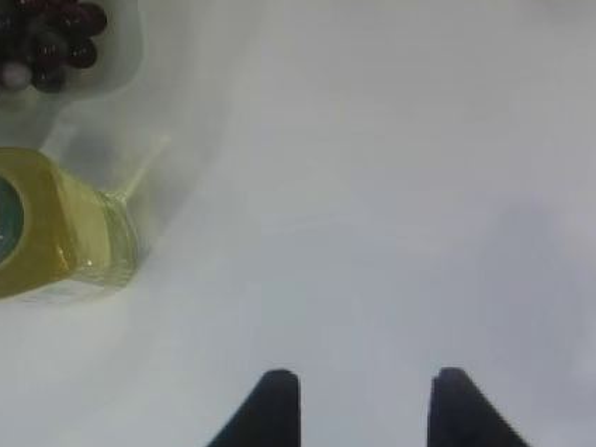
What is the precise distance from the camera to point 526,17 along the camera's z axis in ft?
1.445

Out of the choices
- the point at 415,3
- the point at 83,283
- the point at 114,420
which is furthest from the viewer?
the point at 415,3

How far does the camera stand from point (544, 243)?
42.2cm

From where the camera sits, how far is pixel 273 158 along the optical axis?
42.5cm

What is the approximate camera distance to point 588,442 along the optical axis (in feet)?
1.339

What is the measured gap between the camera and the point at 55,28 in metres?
0.393

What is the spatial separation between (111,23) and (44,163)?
0.161 m

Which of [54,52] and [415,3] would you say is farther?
[415,3]

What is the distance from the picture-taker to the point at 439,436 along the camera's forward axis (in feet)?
0.343

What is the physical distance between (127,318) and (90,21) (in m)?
0.168

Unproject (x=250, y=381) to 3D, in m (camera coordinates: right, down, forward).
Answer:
(-0.027, 0.093, 0.408)

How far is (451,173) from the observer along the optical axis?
426 millimetres

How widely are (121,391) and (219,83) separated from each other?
0.191 meters

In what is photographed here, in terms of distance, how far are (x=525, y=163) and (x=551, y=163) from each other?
1.7cm

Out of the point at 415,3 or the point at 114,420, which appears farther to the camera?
the point at 415,3

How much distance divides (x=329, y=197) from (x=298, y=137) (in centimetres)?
4.2

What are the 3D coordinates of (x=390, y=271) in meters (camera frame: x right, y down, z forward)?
(0.056, 0.030, 0.418)

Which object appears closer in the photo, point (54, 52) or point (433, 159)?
point (54, 52)

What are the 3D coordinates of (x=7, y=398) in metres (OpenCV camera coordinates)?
(-0.162, 0.098, 0.404)

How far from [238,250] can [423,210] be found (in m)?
0.116

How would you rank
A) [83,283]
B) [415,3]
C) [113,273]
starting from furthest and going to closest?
[415,3] > [113,273] > [83,283]

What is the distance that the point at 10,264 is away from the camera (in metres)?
0.270

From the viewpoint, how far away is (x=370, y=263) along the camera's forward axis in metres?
0.418
